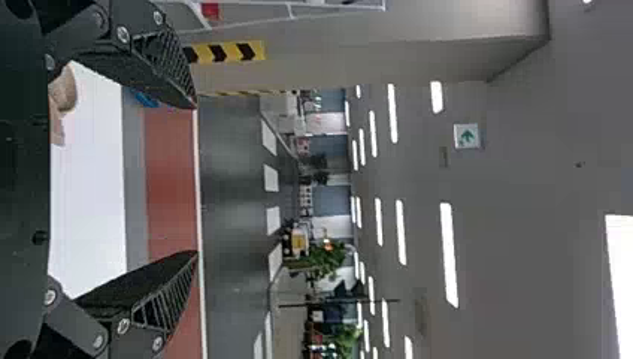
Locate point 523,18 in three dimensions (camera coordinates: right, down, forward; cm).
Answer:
(133.2, -105.1, 211.8)

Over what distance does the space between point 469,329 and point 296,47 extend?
11.412ft

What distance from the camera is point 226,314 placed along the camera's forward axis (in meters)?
3.640

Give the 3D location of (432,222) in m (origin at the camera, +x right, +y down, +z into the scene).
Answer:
(1.591, 0.631, 4.650)

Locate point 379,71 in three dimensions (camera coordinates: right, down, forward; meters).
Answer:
(0.467, -0.854, 2.584)

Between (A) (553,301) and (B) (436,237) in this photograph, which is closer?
(A) (553,301)

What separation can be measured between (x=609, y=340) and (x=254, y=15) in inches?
113.33

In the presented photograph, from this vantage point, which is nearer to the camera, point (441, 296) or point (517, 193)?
point (517, 193)

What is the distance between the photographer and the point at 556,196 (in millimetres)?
2162

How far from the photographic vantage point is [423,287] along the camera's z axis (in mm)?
5243

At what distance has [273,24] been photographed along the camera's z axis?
6.940 feet

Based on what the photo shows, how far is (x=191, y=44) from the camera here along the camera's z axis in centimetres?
212.6

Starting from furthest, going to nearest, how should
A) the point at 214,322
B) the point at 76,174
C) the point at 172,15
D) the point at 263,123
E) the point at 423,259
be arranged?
the point at 263,123 → the point at 423,259 → the point at 214,322 → the point at 172,15 → the point at 76,174

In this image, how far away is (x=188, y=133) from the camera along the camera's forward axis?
2.887 metres

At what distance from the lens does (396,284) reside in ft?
23.290

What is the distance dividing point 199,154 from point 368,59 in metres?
1.836

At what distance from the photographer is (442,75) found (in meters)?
2.733

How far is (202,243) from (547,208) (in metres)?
2.889

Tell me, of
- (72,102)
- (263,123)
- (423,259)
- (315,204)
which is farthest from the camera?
(315,204)

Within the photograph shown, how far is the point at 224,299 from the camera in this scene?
3.645m

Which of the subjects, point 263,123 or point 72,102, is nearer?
point 72,102

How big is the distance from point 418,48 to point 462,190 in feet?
6.398

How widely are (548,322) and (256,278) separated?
161.32 inches
